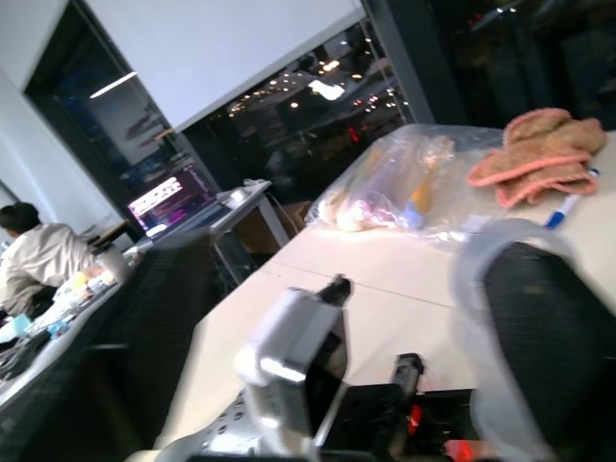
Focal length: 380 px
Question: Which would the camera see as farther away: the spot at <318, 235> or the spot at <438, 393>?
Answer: spot at <318, 235>

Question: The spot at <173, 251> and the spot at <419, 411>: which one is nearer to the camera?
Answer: spot at <173, 251>

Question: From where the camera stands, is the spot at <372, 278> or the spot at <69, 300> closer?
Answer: spot at <372, 278>

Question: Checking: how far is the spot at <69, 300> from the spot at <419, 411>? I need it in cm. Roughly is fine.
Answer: 175

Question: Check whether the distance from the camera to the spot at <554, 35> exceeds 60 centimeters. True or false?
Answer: true

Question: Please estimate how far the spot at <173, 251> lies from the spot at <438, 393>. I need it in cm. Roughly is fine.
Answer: 16

